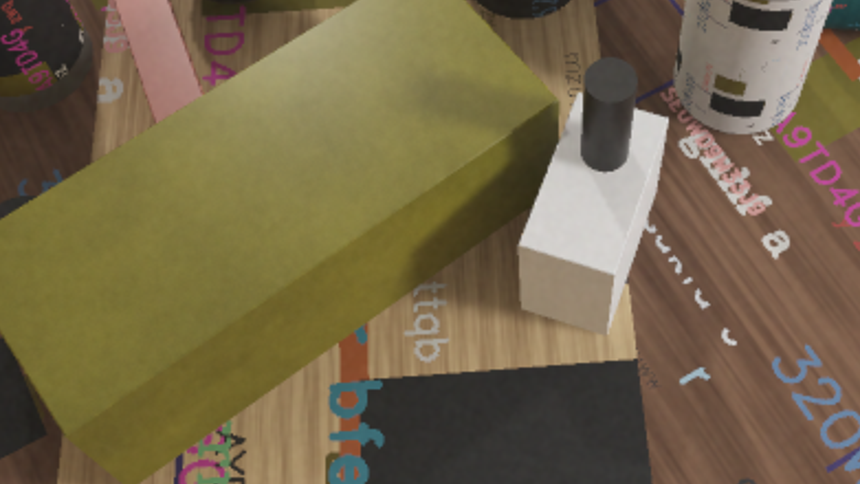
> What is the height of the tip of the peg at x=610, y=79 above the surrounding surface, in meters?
0.058
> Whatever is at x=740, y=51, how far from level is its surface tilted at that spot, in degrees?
90
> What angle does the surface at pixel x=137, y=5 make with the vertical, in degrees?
90
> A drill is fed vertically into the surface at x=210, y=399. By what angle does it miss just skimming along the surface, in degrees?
0
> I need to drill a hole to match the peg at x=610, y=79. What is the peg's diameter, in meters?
0.022
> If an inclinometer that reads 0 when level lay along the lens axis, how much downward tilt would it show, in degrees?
64
